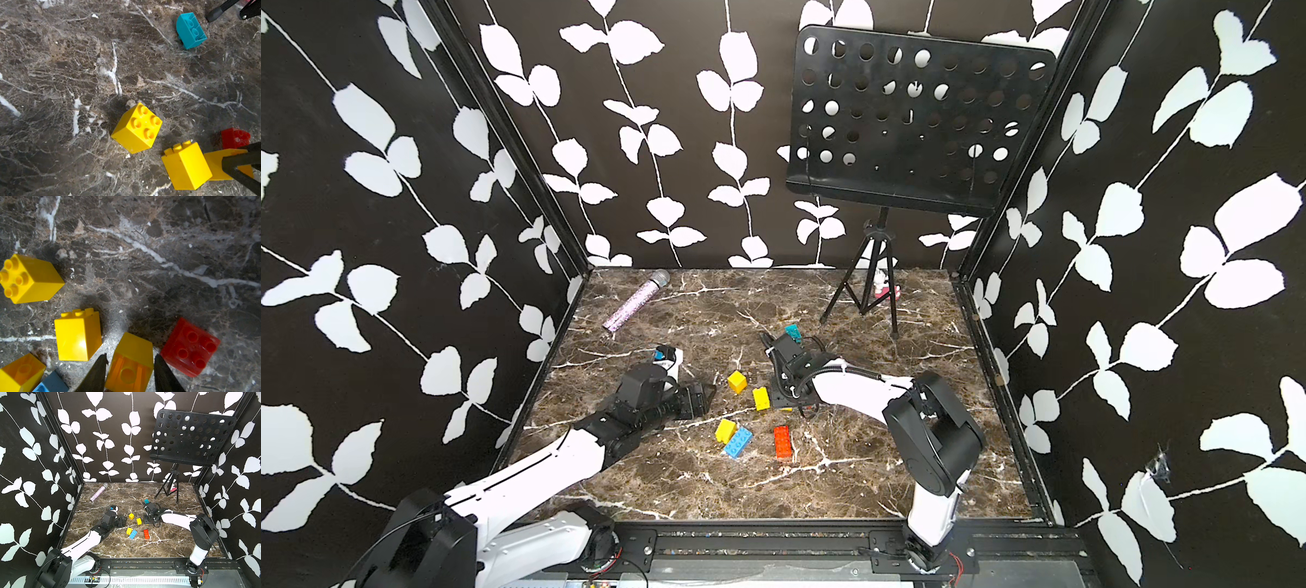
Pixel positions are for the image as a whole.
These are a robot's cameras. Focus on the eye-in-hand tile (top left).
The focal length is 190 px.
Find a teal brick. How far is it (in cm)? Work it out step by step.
Location: (190, 30)
Endpoints: (178, 36), (199, 24)
Apparent span = sqrt((199 - 178)^2 + (36 - 24)^2) = 24 px
Actual span: about 4.1 cm
Distance from the camera = focal length * actual span / apparent span = 190 * 4.1 / 24 = 32.5 cm
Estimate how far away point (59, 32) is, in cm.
22.2
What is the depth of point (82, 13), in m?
0.24
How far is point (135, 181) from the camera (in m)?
0.20
